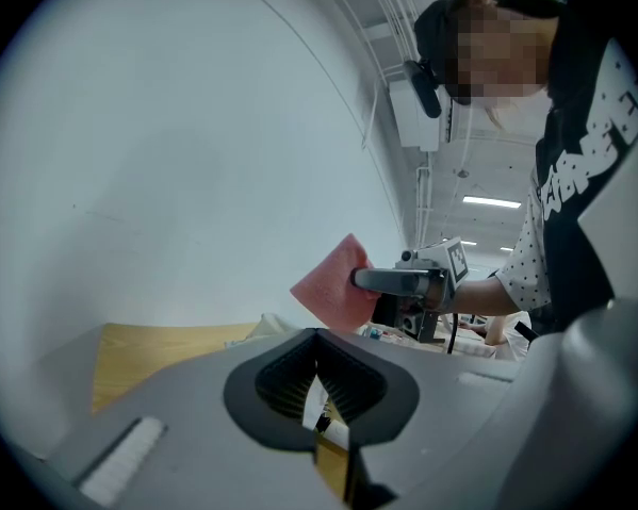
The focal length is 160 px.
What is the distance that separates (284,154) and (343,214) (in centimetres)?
55.9

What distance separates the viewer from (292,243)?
68.4 cm

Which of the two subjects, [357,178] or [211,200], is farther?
[357,178]

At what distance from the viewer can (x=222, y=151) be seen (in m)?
0.375

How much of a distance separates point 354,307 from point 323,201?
2.352 feet

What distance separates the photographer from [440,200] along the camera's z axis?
2.769 metres

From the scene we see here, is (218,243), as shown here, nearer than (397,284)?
No

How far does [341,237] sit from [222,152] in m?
0.812

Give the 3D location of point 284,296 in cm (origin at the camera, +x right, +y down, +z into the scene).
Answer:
(-15.2, 18.7, 69.9)

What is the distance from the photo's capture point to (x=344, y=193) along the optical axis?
3.240ft

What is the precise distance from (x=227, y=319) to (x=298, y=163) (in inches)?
26.64

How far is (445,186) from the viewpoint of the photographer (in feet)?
7.900

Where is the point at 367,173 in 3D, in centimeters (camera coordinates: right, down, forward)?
(43.1, -71.3, 127.5)

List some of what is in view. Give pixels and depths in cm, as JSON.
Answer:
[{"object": "pink cloth", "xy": [333, 284], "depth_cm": 18.5}]

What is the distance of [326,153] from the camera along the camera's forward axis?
77.5 centimetres

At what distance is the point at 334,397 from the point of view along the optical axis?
8.2cm

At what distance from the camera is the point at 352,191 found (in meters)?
1.074

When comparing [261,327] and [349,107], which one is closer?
[261,327]
